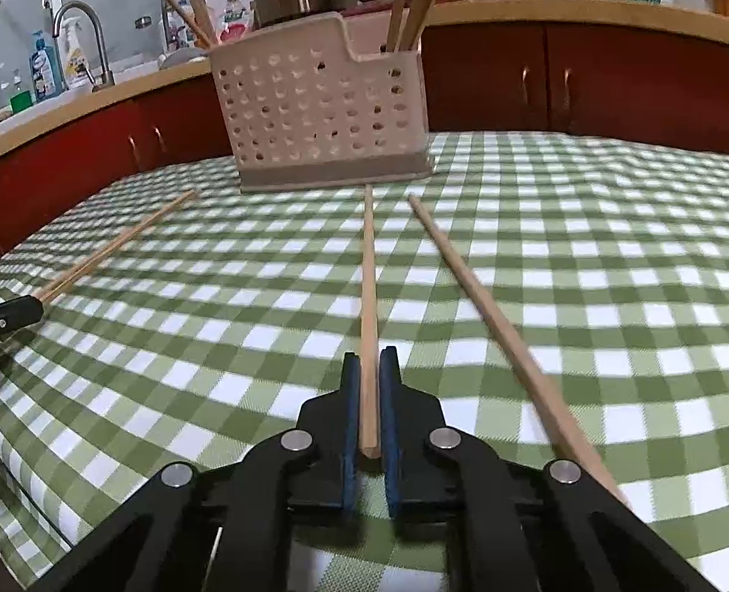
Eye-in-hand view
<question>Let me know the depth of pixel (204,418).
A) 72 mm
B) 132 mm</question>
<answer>B</answer>
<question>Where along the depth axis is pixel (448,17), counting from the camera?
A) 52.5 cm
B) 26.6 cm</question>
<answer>A</answer>
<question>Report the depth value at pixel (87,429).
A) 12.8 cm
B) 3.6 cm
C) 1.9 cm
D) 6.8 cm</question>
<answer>A</answer>
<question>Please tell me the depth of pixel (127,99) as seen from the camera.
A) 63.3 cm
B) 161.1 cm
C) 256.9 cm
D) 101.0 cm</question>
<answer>A</answer>
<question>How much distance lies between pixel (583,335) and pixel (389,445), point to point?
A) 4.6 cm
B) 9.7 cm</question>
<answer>B</answer>
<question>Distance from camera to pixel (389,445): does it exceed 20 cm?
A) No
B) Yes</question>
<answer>A</answer>
